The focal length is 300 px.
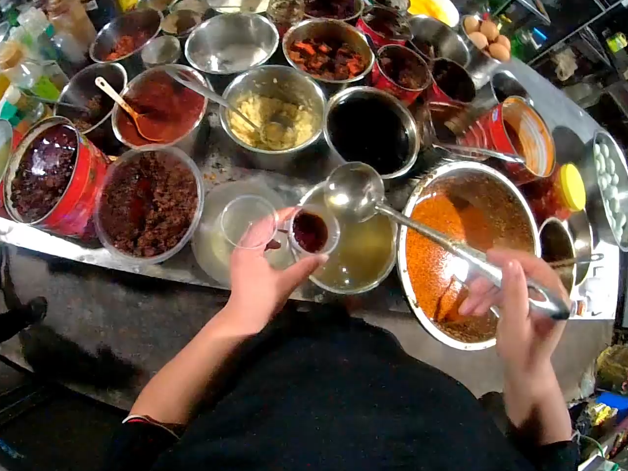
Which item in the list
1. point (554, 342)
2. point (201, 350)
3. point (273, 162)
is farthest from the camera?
point (273, 162)

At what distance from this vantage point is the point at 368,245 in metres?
0.515

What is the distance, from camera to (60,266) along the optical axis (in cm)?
114.1

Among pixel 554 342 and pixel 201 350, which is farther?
pixel 201 350

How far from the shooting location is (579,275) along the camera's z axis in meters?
0.626

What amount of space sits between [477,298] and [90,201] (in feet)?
1.586

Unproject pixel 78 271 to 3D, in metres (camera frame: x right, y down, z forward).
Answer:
(-1.180, 0.166, 1.172)

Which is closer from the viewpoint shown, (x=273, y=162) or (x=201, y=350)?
(x=201, y=350)

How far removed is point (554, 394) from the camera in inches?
7.59

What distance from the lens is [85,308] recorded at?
1.181 metres

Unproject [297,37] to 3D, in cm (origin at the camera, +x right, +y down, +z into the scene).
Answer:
(-2.6, -36.9, 47.4)

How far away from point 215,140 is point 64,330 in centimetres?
150.0

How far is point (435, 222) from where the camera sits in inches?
20.09

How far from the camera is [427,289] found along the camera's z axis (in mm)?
492

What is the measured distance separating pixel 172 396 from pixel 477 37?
2.928 ft

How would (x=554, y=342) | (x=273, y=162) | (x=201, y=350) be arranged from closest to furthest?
(x=554, y=342) → (x=201, y=350) → (x=273, y=162)

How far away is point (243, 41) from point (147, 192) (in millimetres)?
320

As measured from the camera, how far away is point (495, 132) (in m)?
0.445

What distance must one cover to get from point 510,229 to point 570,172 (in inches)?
7.41

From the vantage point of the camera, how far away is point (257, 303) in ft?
0.984

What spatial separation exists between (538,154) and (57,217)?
2.767ft

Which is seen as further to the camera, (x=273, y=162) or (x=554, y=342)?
(x=273, y=162)

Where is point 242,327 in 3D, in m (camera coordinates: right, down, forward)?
(-0.074, 0.095, 0.299)
